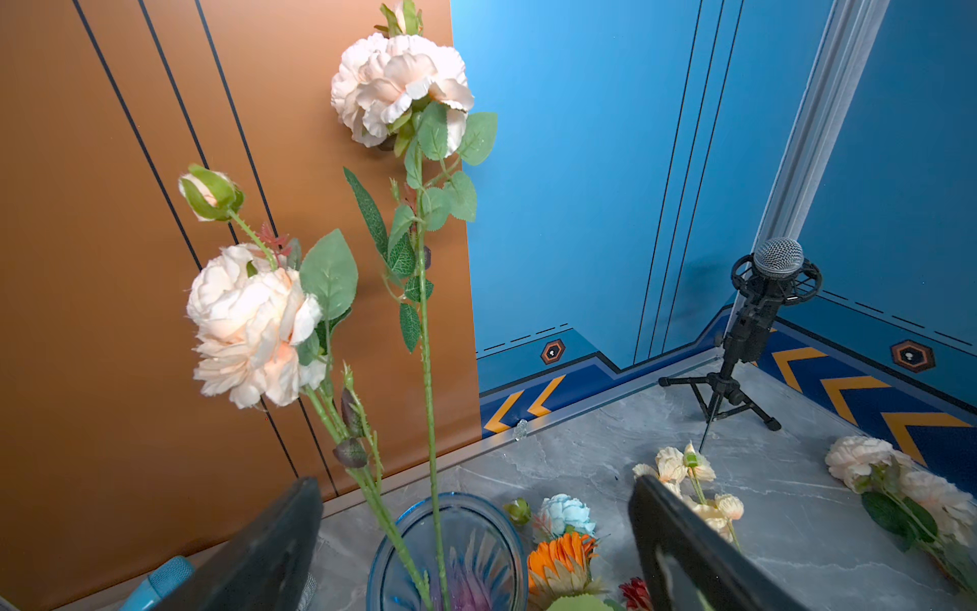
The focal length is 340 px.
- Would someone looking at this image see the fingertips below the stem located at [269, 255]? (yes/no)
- Yes.
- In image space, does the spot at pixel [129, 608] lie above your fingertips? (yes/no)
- No.
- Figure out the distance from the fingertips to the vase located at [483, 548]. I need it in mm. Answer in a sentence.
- The vase located at [483, 548] is located 187 millimeters from the end effector's fingertips.
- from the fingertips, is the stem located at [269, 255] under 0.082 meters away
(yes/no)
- no
